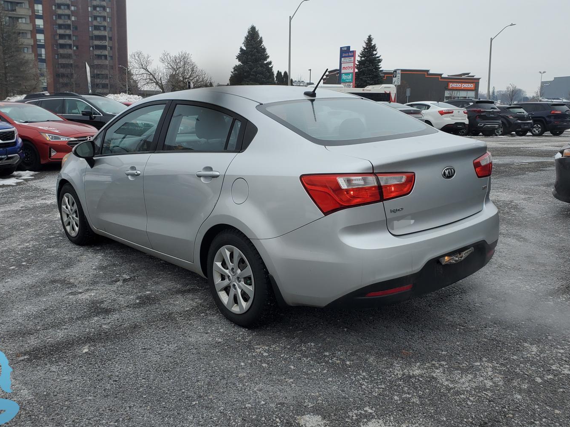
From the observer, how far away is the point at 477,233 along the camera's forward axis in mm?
3399

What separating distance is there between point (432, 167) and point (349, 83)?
165 feet

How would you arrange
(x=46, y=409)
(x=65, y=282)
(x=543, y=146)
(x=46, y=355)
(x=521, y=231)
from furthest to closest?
1. (x=543, y=146)
2. (x=521, y=231)
3. (x=65, y=282)
4. (x=46, y=355)
5. (x=46, y=409)

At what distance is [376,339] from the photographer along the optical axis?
3.42 metres

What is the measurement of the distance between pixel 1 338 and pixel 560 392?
11.0ft

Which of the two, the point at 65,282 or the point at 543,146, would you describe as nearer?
the point at 65,282

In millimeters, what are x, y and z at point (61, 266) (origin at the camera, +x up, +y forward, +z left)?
(-503, 4881, 2101)

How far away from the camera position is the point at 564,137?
77.5ft

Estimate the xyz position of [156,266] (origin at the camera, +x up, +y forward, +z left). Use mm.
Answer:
(-497, 4894, 1207)

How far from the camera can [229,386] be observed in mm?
2861

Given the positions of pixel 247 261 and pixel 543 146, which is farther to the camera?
pixel 543 146

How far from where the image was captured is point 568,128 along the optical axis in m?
24.3

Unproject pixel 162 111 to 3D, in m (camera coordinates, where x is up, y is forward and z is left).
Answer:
(0.83, 4.22, 1.00)

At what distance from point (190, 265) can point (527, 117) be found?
23.8 meters

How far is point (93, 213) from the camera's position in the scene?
4.97 m

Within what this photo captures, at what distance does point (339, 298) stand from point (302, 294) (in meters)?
0.23

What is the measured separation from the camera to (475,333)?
3484mm

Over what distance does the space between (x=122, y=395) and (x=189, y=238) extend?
49.5 inches

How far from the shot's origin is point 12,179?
1036 cm

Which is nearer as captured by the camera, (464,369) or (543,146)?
(464,369)

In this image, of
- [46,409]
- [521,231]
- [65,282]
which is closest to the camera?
[46,409]

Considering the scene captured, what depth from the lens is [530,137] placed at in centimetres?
2331

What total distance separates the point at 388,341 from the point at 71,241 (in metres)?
3.73
